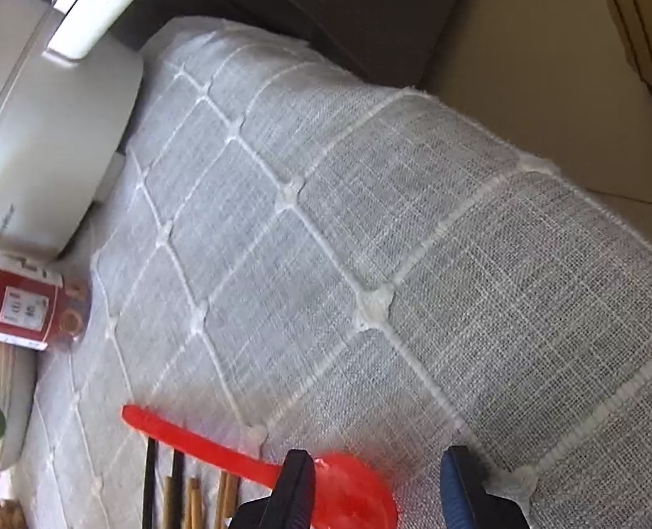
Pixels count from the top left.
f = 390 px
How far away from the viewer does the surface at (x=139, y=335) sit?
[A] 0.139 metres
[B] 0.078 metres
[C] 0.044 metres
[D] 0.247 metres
[D] 0.247 metres
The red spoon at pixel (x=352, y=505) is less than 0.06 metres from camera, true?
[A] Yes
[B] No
[B] No
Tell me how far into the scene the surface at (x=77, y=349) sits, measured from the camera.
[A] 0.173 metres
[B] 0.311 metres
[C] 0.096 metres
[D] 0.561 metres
[B] 0.311 metres
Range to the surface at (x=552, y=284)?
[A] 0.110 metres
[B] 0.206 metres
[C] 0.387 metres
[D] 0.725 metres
[A] 0.110 metres
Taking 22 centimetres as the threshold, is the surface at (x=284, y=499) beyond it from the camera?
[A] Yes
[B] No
[B] No
